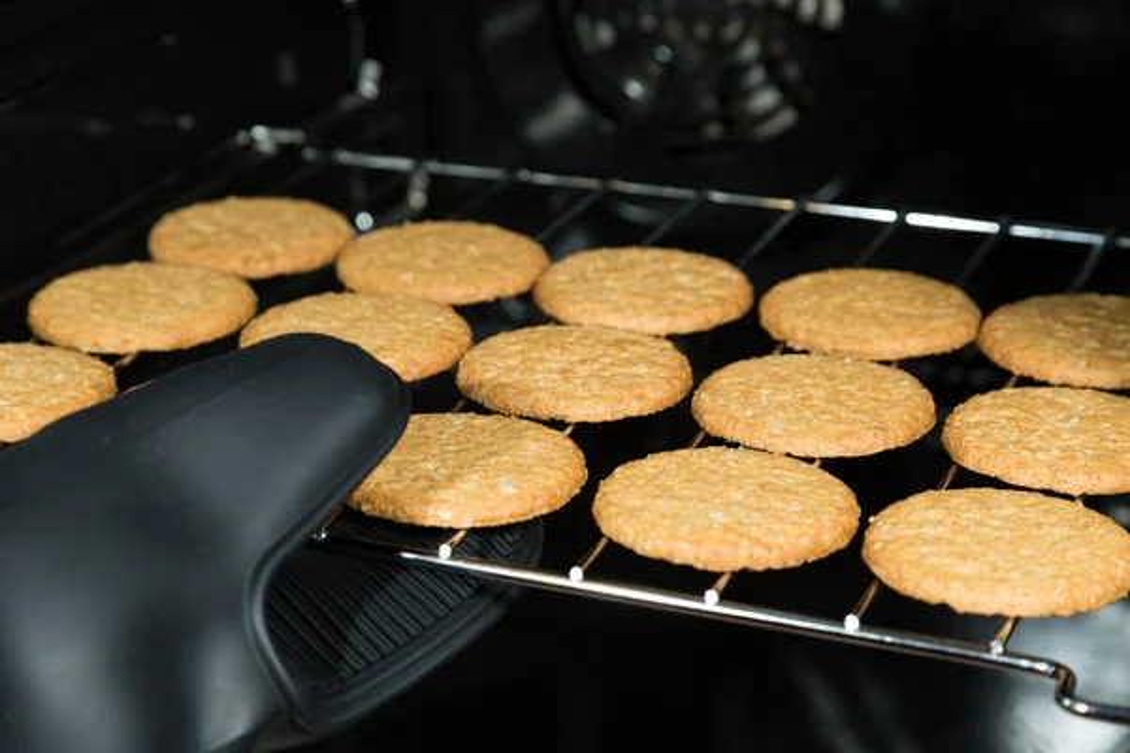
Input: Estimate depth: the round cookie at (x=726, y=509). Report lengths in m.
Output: 0.734 metres
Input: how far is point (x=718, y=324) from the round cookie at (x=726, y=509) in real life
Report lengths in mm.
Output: 156 millimetres
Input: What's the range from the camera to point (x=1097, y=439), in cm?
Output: 78.0 centimetres
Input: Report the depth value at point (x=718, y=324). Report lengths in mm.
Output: 881 millimetres
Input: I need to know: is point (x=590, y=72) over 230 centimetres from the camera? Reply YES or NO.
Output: NO
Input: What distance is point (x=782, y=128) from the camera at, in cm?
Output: 95.8 centimetres
